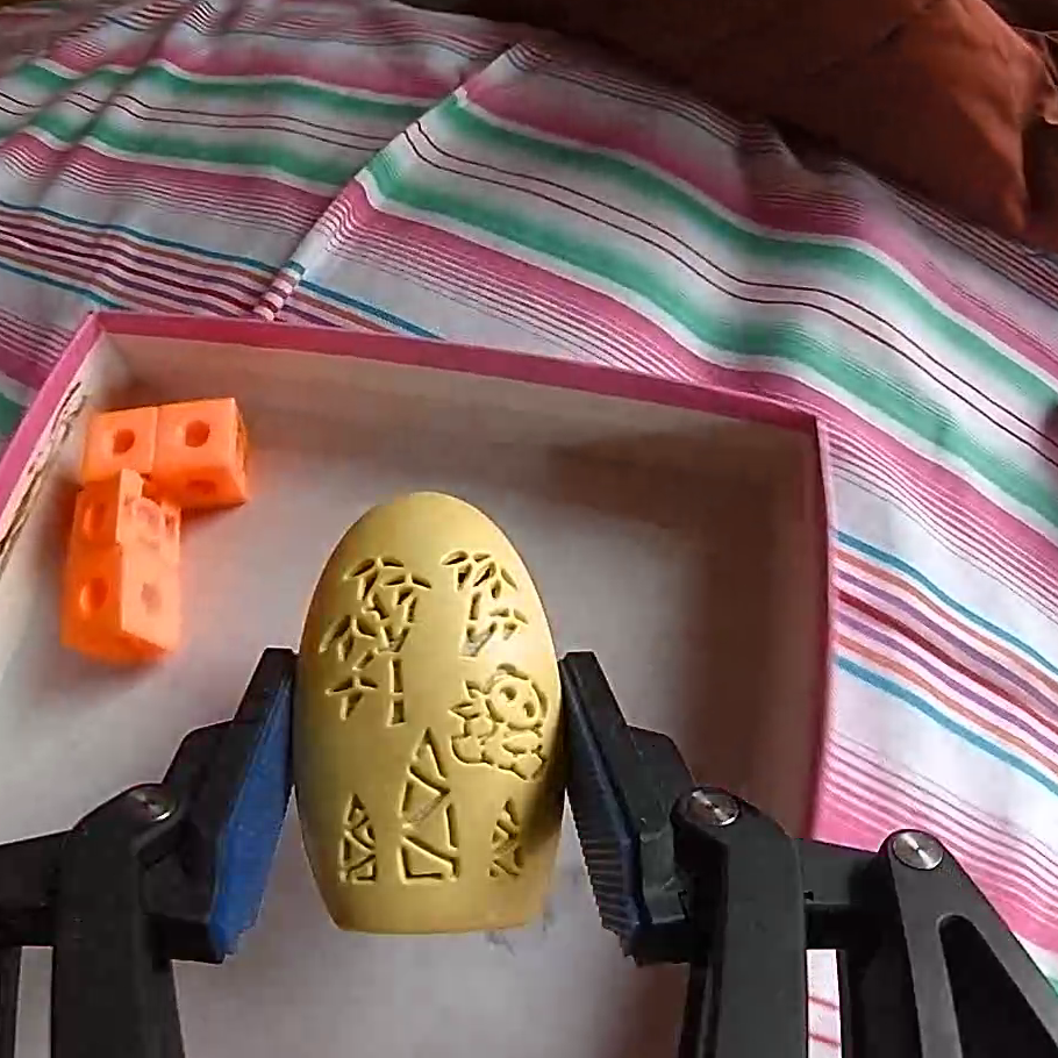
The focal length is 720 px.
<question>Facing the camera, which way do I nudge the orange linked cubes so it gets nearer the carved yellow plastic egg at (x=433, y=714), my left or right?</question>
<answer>left</answer>
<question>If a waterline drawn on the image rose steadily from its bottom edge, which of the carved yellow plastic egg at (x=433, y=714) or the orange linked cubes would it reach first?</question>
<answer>the carved yellow plastic egg</answer>
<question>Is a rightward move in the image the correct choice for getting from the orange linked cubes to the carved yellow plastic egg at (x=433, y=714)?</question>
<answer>yes</answer>
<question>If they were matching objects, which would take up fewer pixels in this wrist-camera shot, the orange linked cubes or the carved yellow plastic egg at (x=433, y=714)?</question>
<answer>the orange linked cubes</answer>
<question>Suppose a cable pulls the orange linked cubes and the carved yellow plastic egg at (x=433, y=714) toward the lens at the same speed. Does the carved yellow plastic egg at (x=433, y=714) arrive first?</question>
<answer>yes</answer>
